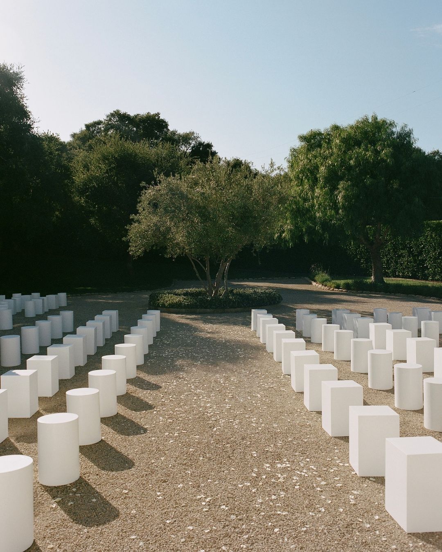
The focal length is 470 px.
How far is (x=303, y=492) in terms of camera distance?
3.78 metres

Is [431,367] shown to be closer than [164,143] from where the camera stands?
Yes

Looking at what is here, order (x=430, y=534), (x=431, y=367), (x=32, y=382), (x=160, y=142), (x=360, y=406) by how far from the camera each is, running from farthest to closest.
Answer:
(x=160, y=142) → (x=431, y=367) → (x=32, y=382) → (x=360, y=406) → (x=430, y=534)

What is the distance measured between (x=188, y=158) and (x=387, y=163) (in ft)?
33.0

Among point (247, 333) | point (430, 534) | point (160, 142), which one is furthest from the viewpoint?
point (160, 142)

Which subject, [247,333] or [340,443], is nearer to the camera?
[340,443]

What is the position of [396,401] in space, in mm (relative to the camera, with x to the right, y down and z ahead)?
(2162, 1546, 5805)

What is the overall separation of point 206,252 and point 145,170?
10104mm

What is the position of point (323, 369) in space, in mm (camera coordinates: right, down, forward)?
(1251, 1146, 5770)

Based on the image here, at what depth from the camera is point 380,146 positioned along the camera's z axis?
776 inches

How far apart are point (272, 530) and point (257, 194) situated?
1192 centimetres

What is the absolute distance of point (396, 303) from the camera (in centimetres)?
1644

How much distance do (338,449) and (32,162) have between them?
1789cm

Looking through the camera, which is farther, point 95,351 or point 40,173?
point 40,173

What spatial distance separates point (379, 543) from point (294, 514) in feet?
1.99

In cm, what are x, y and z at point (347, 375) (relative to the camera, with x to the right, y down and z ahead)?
(196, 154, 730)

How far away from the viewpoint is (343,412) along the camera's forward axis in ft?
16.4

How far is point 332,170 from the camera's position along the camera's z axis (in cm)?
2047

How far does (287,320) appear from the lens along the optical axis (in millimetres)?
12898

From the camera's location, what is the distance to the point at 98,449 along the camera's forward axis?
470 cm

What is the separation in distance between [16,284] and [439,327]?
19.0m

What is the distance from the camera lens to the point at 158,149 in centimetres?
2458

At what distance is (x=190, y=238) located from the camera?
14102mm
